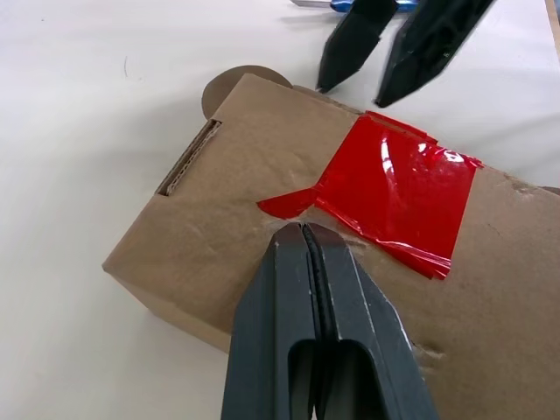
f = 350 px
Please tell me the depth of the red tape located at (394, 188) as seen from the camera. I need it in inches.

4.5

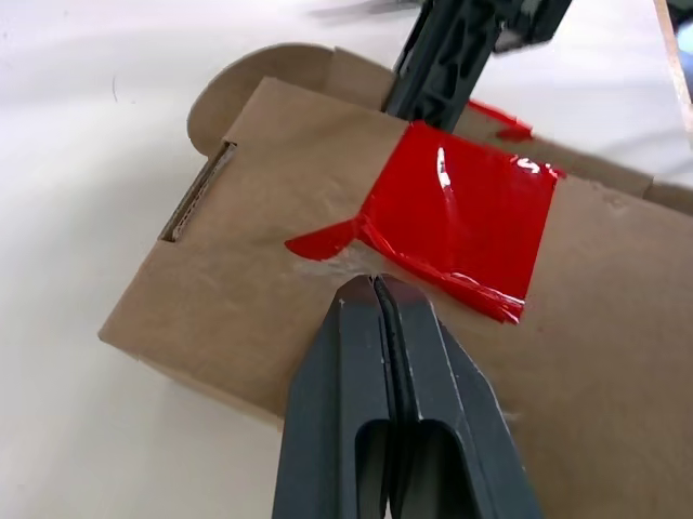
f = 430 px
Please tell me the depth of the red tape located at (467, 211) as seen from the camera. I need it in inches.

4.4

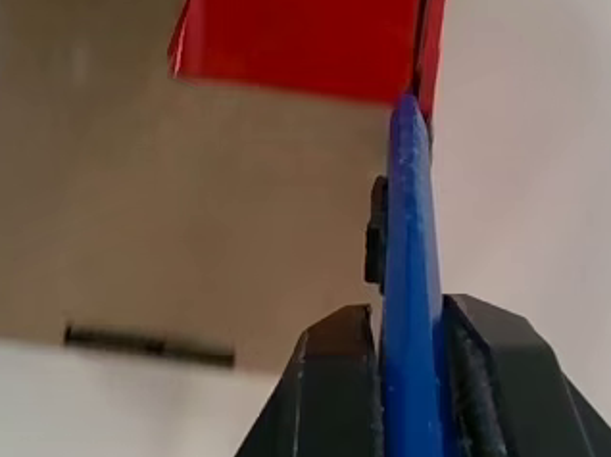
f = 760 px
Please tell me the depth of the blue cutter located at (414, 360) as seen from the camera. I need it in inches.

2.8

